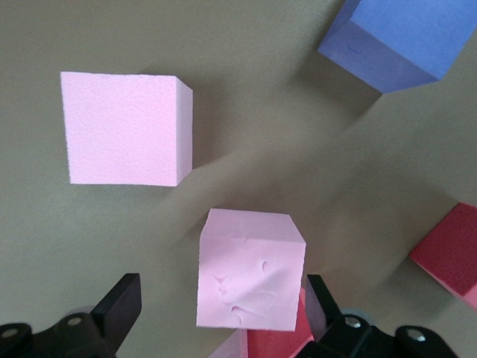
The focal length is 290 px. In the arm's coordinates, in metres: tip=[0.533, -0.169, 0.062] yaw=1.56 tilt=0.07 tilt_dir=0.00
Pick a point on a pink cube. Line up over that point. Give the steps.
Pink cube: at (250, 273)
Spot straight below the gripper: (223, 287)
Error right in the image ≈ 0.016 m
Error up in the image ≈ 0.008 m
Image right, in the arm's axes = (cos(yaw), sin(yaw)) = (cos(1.56), sin(1.56)) = (0.011, 1.000)
Image up, in the arm's axes = (-sin(yaw), cos(yaw)) = (-1.000, 0.011)
Move = error right × image right + error up × image up = 0.016 × (0.011, 1.000) + 0.008 × (-1.000, 0.011) = (-0.008, 0.016) m
New position = tip + move = (0.533, -0.169) + (-0.008, 0.016) = (0.525, -0.153) m
Length of the move = √((-0.008)² + 0.016²) = 0.018 m
Lined up before moving (within 0.02 m)? 0.018 < 0.02, so yes
